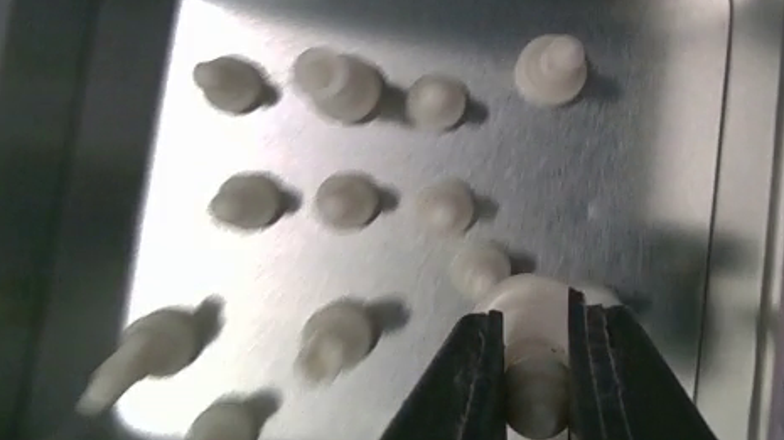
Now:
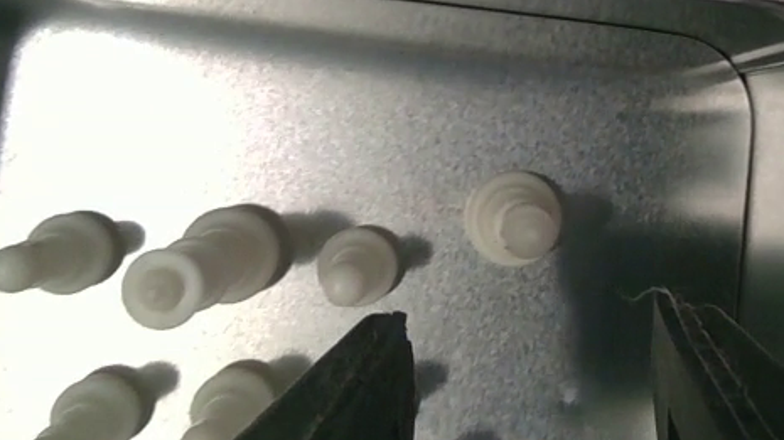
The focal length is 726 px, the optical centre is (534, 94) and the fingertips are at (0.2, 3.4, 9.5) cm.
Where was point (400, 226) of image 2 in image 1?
[467, 76]
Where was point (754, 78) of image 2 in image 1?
out of view
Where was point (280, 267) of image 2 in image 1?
[380, 102]
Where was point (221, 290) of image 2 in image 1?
[337, 118]
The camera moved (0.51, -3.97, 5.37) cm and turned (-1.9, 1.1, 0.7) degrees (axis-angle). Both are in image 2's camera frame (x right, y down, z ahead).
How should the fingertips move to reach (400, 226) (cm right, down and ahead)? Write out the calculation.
In image 1: (467, 76)
Lens distortion: small
Without the rotation = (467, 76) rotated by (1.9, -1.1, -0.7) degrees = (452, 53)
Disparity in y = 53 - 226 = -173 px
Pixels from centre = 53 - 94 = -41 px
Depth = (focal length * move down - pixels from centre * move ahead) / disparity = (726 * (-3.97) - (-41) * 5.37) / (-173) = (-2882.22 - (-220.17)) / (-173) = -2662.05 / (-173) = 15.4 cm
Right of the camera = (x - centre x) * depth / focal length = (400 - 534) * 15.4 / 726 = -2.8 cm
Down from the camera = (y - centre y) * depth / focal length = (226 - 94) * 15.4 / 726 = 2.8 cm
From the fingertips = (right, down, depth) - fingertips = (-2.8, 2.8, 15.4) - (0.2, 3.4, 9.5) = (-3.0, -0.6, 5.9) cm
Is that point where the fingertips would close? no
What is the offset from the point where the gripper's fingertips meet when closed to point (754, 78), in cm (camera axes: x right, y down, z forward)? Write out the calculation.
In image 1: out of view, so can't triangulate
Estimated depth ~ 15.9 cm
Right of the camera = (x - centre x) * depth / focal length = (754 - 534) * 15.9 / 726 = 4.8 cm
Down from the camera = (y - centre y) * depth / focal length = (78 - 94) * 15.9 / 726 = -0.4 cm
From the fingertips = (right, down, depth) - fingertips = (4.8, -0.4, 15.9) - (0.2, 3.4, 9.5) = (4.6, -3.8, 6.4) cm
Is that point where the fingertips would close? no
